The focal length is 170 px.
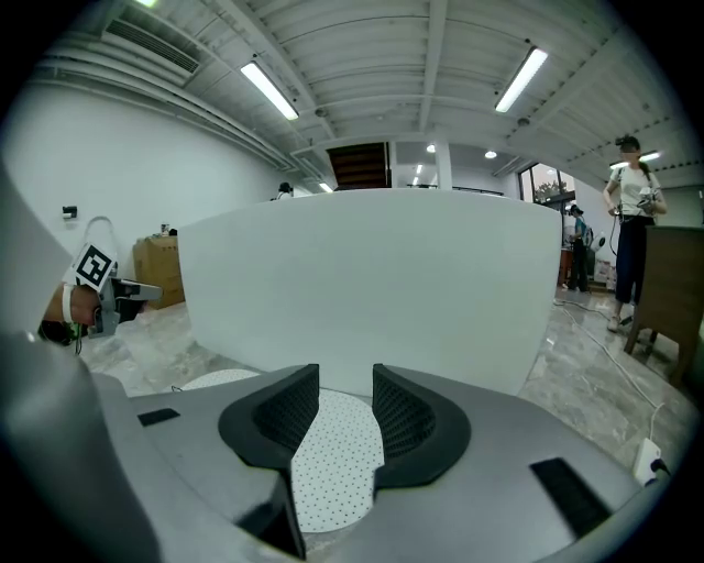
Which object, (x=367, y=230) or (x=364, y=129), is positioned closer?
(x=367, y=230)

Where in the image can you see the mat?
[336, 463]

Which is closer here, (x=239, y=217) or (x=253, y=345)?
(x=239, y=217)

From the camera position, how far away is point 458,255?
1.043 ft

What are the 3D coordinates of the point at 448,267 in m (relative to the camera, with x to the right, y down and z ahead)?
(0.211, -0.035, 0.328)

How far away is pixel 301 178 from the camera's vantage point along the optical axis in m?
4.38

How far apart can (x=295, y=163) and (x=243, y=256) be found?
13.432ft

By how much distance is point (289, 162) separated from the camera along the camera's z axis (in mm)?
3187

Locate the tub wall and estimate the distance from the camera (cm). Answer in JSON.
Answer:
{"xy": [374, 287], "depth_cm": 37.4}

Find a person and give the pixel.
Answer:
(637, 232)

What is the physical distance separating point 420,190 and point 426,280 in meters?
0.19

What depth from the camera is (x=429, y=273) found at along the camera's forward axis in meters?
0.34

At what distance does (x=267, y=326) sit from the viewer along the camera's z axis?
476 mm

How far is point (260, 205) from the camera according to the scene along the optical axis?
392 millimetres

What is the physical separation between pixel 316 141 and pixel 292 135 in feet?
1.70

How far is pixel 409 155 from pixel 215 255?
177.10 inches

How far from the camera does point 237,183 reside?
2469 millimetres

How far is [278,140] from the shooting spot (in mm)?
2703

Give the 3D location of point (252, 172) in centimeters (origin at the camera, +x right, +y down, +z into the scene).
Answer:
(-198.4, -228.7, 274.4)

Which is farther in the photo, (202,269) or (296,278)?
(202,269)
